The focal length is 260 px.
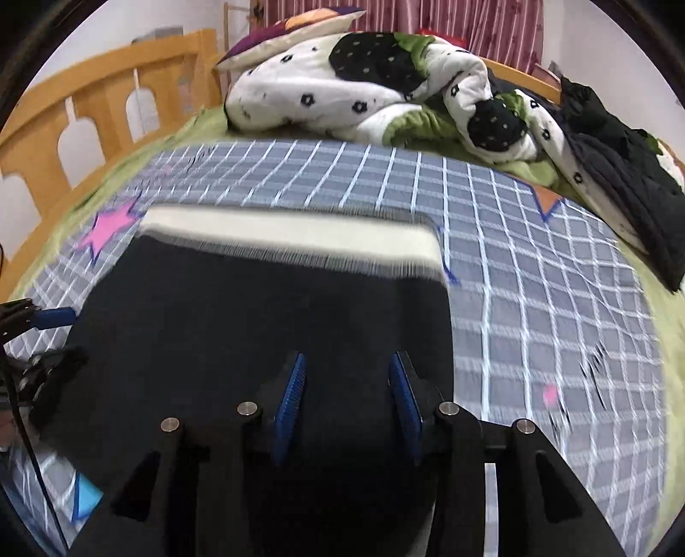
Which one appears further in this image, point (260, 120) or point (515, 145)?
point (260, 120)

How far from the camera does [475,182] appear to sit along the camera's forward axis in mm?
344

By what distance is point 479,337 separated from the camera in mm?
196

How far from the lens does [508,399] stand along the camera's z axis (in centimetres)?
16.2

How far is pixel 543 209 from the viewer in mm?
312

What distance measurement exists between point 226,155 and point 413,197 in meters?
0.344

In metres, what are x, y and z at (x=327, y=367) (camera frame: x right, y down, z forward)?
(-0.010, 0.037, 0.125)

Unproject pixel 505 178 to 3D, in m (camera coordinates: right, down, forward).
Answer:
(0.262, -0.187, 0.352)

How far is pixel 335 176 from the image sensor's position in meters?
0.348

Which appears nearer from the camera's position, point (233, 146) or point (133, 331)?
point (133, 331)

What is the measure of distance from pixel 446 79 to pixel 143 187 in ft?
1.960

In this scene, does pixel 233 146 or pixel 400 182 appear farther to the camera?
pixel 233 146

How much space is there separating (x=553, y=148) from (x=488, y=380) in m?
0.533

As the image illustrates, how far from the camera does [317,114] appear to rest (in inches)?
15.42

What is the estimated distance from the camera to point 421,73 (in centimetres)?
33.3

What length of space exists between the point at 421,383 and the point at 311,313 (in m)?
0.074

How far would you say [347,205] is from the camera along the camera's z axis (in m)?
0.303

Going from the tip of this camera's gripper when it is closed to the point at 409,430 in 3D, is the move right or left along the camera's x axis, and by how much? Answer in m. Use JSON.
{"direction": "right", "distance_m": 0.019}

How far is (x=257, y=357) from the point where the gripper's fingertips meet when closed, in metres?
0.048

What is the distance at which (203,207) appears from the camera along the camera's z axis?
202mm

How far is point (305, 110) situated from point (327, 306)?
0.414m

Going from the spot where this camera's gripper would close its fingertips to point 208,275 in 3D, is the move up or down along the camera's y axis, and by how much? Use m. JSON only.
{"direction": "up", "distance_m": 0.048}

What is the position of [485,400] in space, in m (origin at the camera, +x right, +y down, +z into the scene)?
(0.101, 0.080, 0.163)

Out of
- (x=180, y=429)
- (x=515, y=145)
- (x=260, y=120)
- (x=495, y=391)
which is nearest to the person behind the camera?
(x=180, y=429)

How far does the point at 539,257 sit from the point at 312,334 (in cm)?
28.7

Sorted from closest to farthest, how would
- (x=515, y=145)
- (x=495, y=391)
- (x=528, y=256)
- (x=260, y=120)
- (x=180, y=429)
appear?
(x=180, y=429) → (x=495, y=391) → (x=528, y=256) → (x=515, y=145) → (x=260, y=120)

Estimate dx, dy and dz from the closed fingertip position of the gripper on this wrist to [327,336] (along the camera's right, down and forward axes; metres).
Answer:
(-0.011, -0.013, 0.006)
